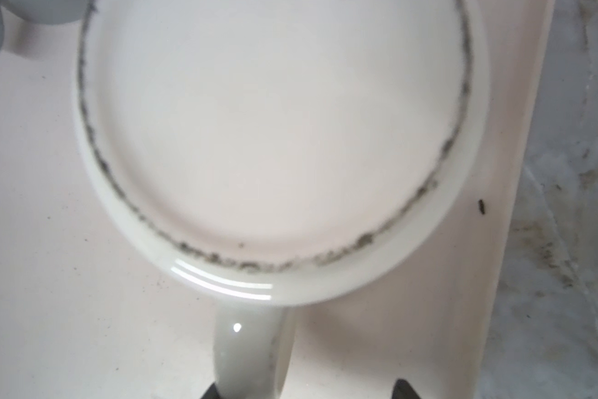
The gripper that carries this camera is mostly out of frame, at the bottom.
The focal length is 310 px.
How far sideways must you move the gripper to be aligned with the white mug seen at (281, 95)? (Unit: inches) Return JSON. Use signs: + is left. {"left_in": 0.2}
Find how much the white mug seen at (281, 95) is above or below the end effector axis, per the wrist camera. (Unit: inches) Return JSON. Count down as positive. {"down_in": -3.2}
